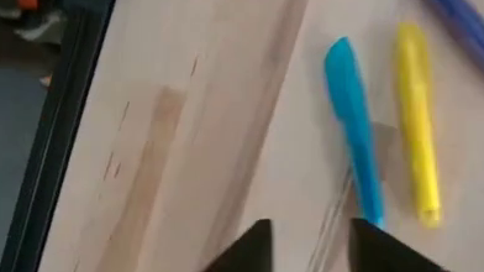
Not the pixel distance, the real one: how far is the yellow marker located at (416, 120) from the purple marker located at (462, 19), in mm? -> 48 millimetres
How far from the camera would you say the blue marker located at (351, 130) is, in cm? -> 18.1 centimetres
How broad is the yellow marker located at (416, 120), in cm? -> 1.4 centimetres
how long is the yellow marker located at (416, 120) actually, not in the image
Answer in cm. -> 9.3 centimetres
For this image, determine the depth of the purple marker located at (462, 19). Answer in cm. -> 17.3 centimetres
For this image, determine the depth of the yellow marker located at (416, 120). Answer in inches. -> 6.9 inches
